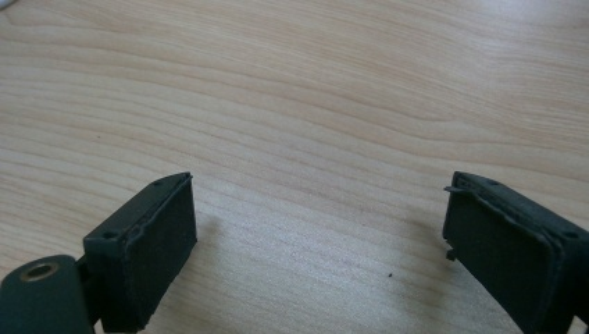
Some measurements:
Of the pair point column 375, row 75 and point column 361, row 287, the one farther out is point column 375, row 75.
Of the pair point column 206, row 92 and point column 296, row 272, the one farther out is point column 206, row 92.
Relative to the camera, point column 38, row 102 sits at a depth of 13.2cm.
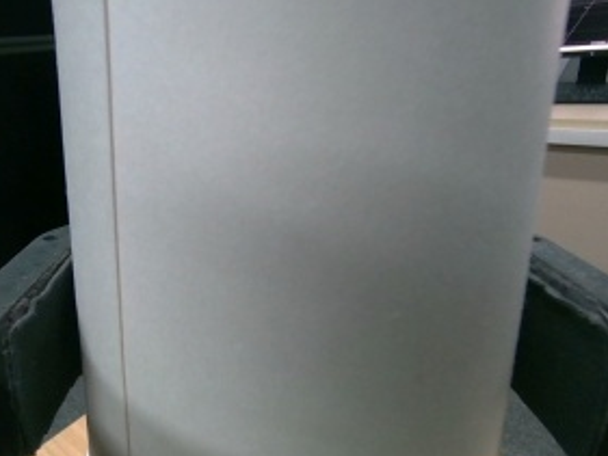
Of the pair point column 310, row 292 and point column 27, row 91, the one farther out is point column 27, row 91.
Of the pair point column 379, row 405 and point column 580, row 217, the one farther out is point column 580, row 217.
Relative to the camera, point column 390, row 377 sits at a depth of 6.3cm.
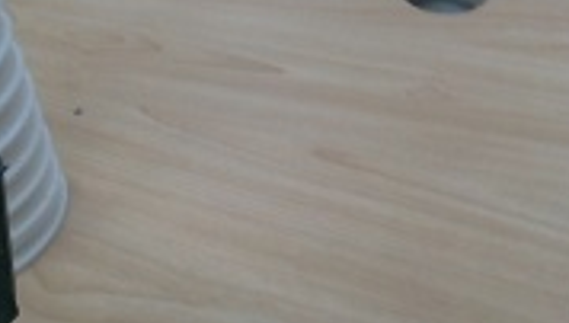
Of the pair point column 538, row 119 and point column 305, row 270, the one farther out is point column 538, row 119.
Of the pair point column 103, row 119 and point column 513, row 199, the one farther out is point column 103, row 119.
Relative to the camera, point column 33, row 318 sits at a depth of 25.1cm.
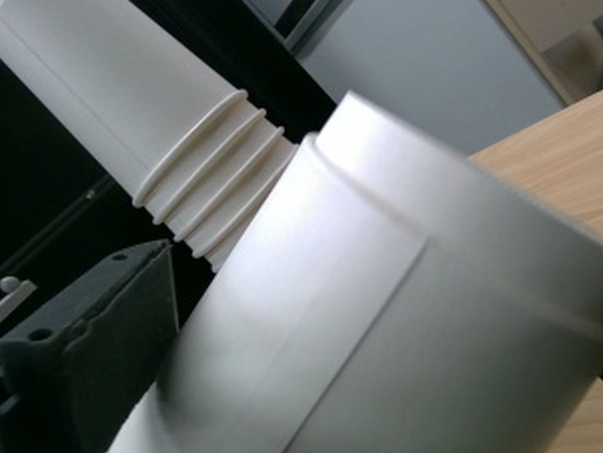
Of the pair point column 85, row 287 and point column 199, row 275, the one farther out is point column 199, row 275.
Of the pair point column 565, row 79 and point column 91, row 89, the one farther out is point column 565, row 79.
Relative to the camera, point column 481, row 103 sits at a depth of 155.3cm.
